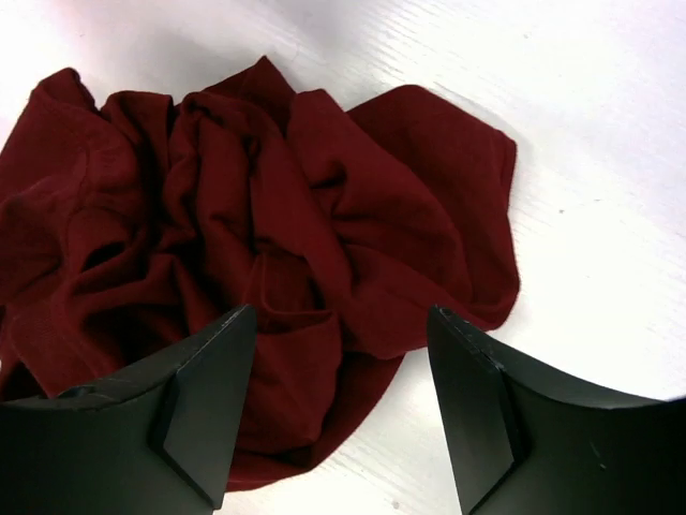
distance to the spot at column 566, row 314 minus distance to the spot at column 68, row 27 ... -1.8 in
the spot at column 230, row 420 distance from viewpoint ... 4.7 in
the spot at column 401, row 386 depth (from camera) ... 9.6 in
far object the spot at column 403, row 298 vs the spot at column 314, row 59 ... the spot at column 314, row 59
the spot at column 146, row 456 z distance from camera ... 2.8 in
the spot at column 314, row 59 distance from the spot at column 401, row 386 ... 7.6 in
